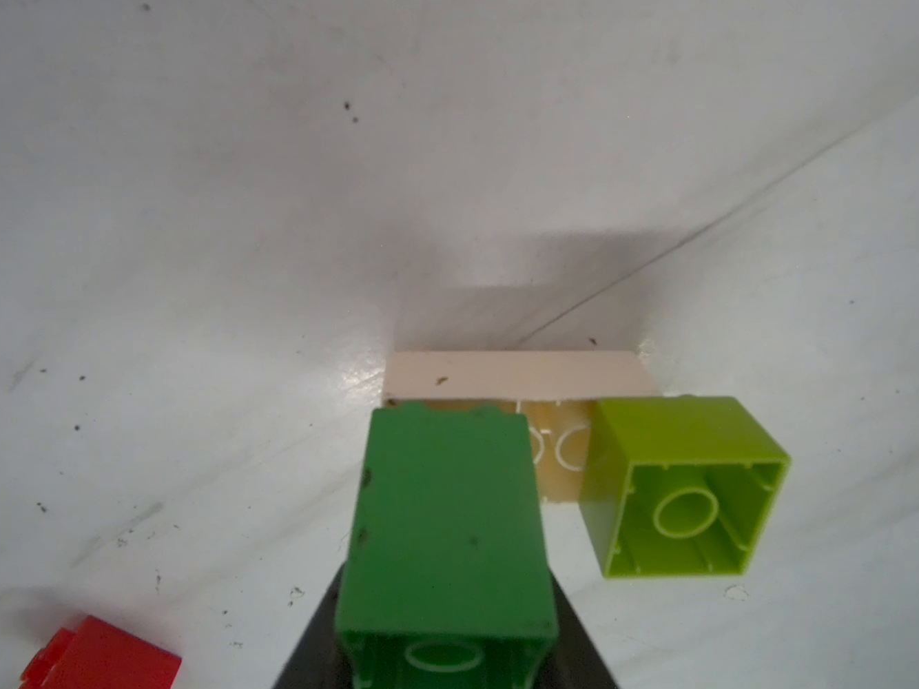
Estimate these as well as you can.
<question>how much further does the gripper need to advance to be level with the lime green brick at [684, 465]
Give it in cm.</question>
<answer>0.7 centimetres or so.</answer>
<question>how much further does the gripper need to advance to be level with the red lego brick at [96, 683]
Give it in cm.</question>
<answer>2.6 centimetres or so.</answer>
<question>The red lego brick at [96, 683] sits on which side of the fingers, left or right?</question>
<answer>Left, as far as I can tell.</answer>
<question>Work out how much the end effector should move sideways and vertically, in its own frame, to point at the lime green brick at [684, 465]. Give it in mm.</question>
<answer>It's 46 millimetres right and 25 millimetres up in the gripper's frame.</answer>
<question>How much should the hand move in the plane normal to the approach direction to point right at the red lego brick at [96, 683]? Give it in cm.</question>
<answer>Aligning the claw with the red lego brick at [96, 683] in the tool frame takes 11.9 centimetres left and 8.5 centimetres down.</answer>
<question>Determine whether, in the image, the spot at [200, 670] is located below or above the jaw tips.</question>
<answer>In the image, the spot at [200, 670] is below the jaw tips.</answer>
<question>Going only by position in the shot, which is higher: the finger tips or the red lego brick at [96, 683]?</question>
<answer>The finger tips are higher in the shot.</answer>
